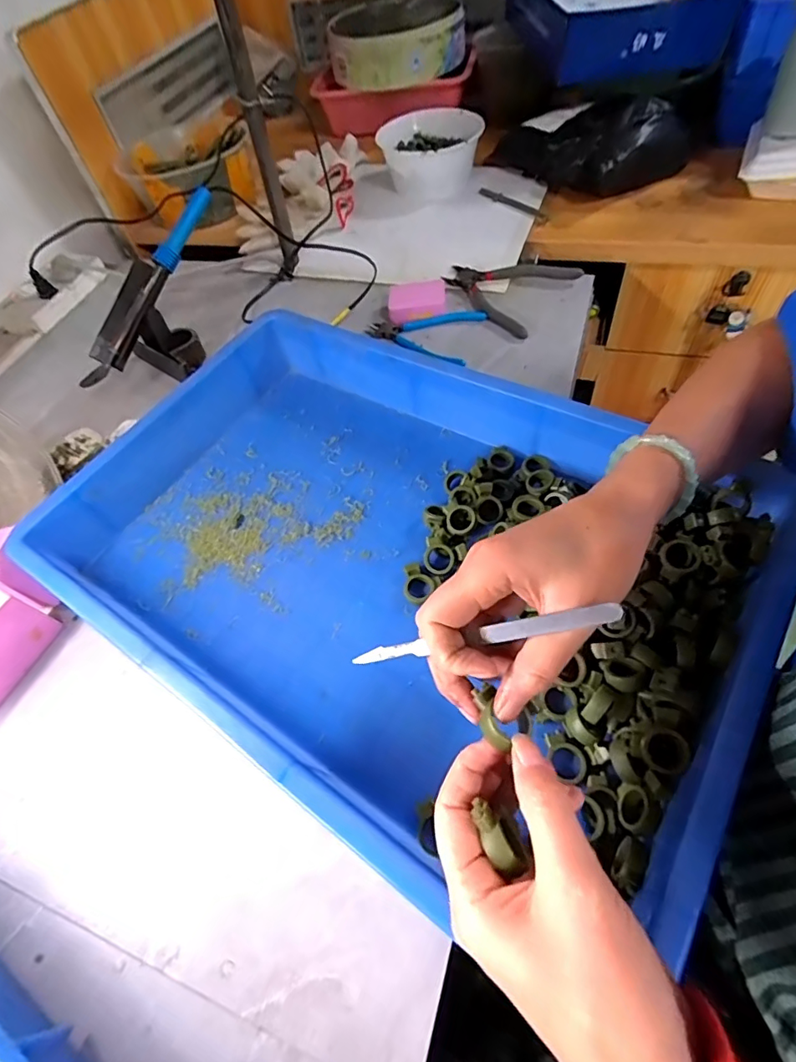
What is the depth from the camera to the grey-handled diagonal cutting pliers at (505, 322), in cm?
66.3
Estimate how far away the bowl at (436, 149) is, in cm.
83.5
